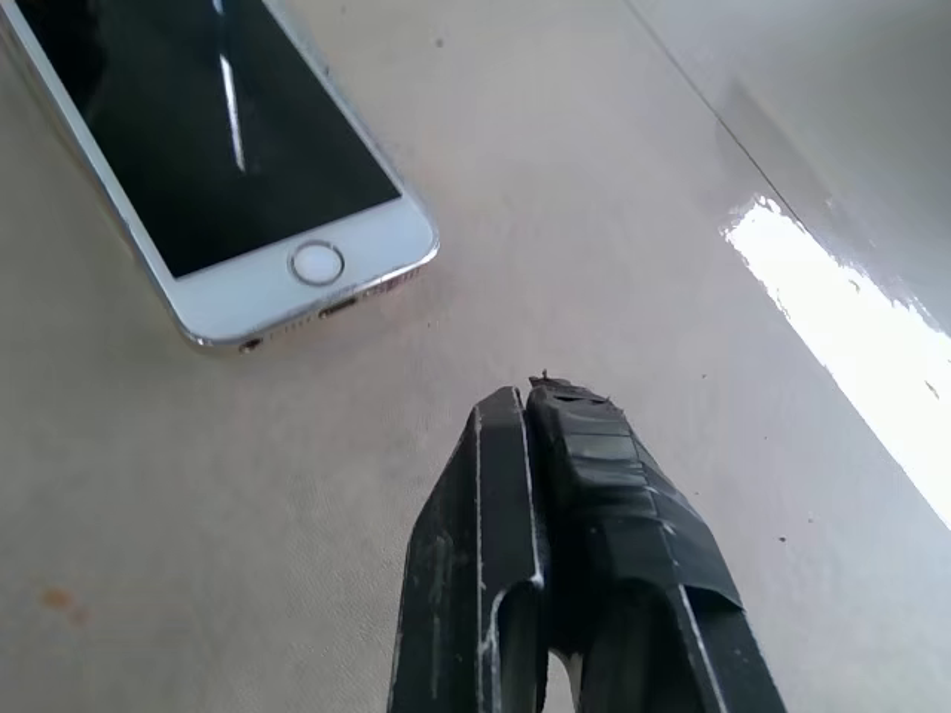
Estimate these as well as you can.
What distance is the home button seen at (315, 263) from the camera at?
12.4 cm
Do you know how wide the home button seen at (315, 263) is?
1.1 cm
